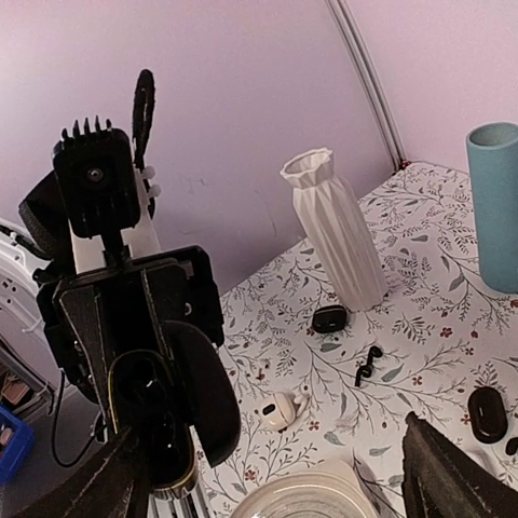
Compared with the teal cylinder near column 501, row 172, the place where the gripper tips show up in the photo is lower.
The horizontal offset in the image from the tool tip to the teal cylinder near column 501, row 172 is 9.8 inches to the right.
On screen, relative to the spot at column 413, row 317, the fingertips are lower.
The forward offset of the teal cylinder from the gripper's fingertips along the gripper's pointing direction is 11.0 inches.
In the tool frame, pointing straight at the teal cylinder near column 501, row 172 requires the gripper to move up.
